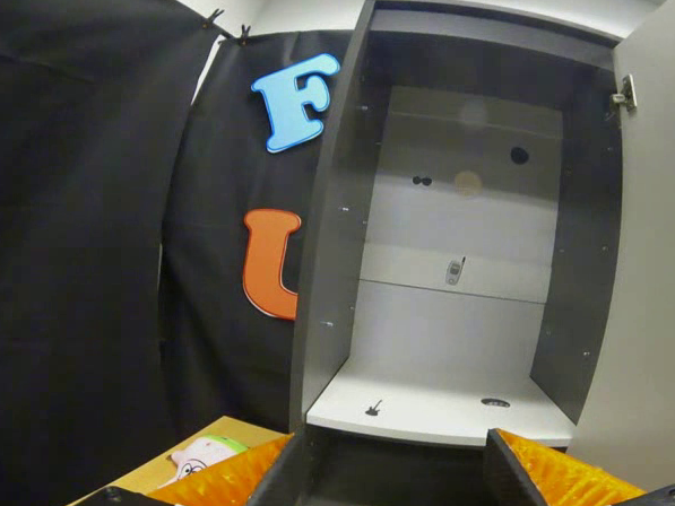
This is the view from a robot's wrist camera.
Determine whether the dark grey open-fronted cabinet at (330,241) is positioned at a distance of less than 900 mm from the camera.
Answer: Yes
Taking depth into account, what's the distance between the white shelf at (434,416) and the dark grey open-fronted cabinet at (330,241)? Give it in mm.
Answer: 261
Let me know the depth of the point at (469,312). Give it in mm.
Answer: 575
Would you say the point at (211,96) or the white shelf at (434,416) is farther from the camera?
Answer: point at (211,96)
